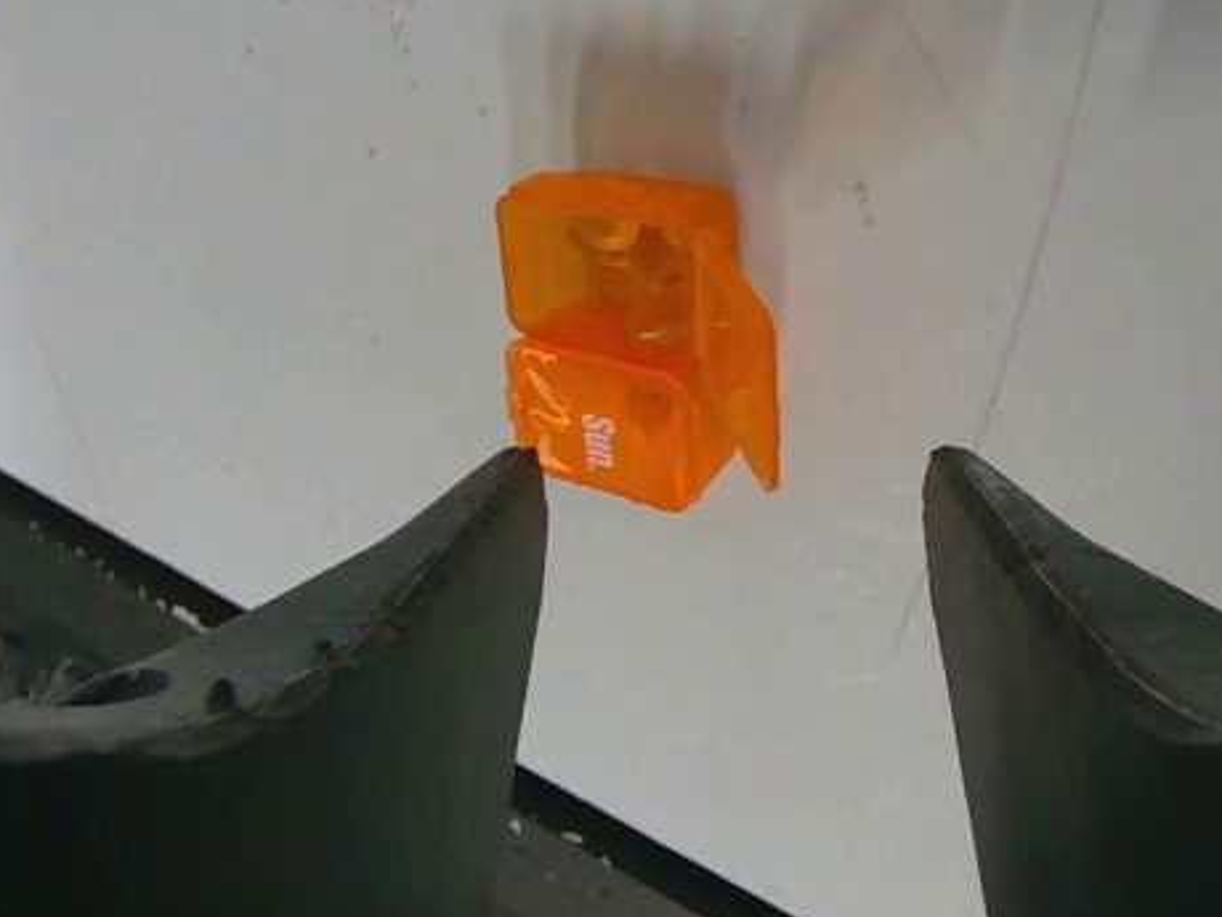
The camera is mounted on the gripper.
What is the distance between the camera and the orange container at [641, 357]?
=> 20.0 centimetres.
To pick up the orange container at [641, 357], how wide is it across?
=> 4.8 centimetres.
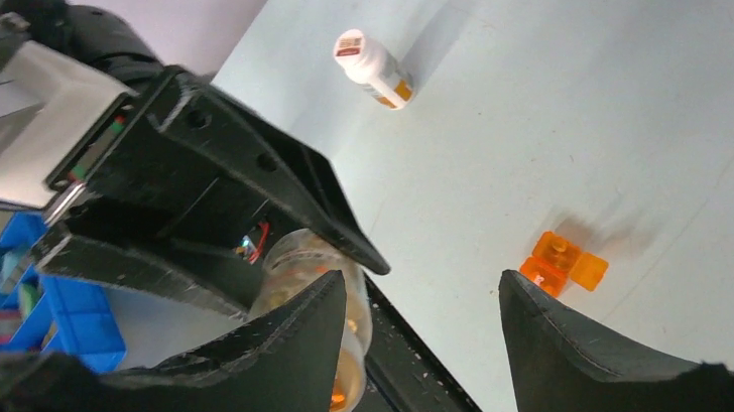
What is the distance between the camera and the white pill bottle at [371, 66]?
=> 45.2 centimetres.
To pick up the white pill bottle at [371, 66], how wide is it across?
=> 4.5 centimetres.
